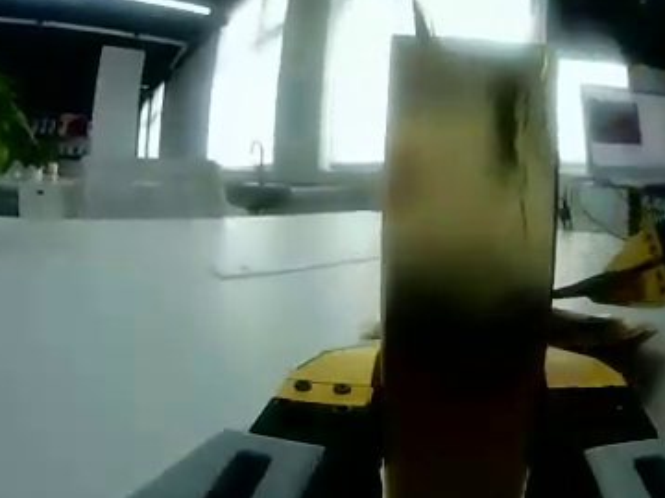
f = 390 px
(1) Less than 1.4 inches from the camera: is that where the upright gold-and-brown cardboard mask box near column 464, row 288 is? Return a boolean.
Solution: false
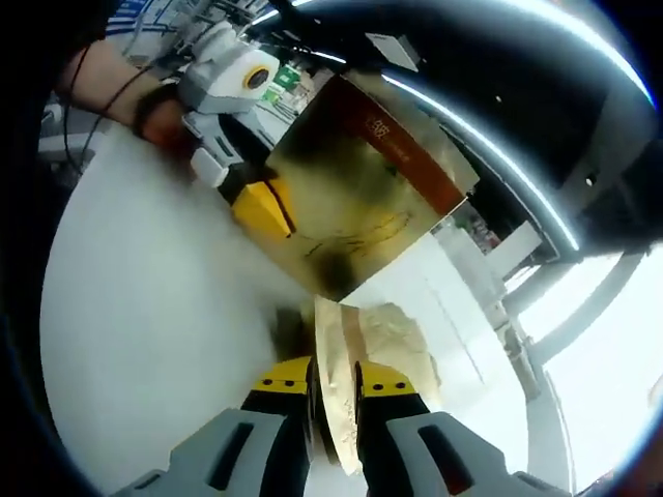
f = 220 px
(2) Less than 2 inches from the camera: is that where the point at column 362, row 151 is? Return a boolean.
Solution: false
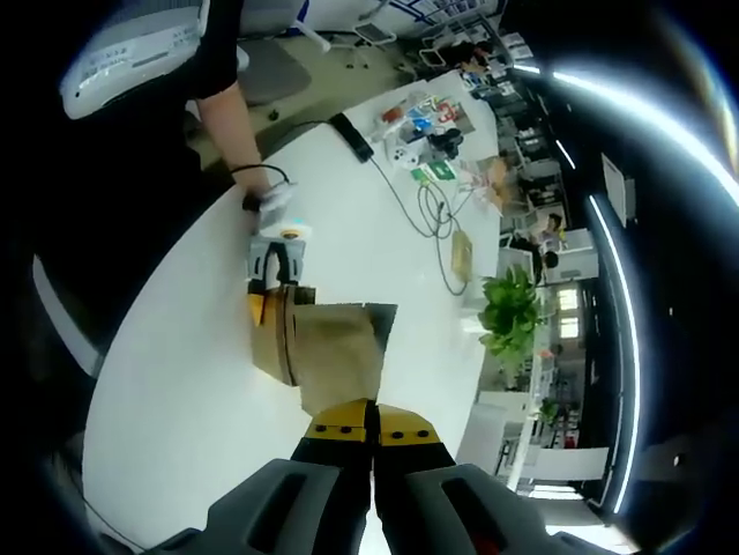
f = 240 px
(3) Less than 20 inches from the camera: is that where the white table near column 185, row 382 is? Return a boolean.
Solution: true
